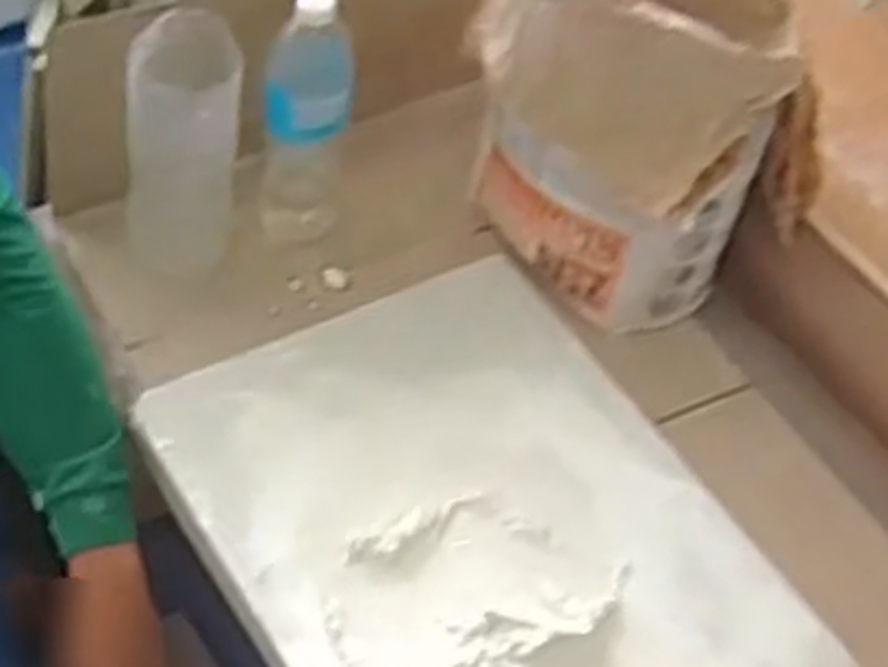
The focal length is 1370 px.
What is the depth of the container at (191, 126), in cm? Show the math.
Edge pixels: (184, 6), (184, 277)
True size ≈ 23.8 cm
Apparent size = 277 − 6 = 271 px
Depth = focal length × true size ÷ apparent size = 1370 × 23.8 ÷ 271 = 120.3 cm
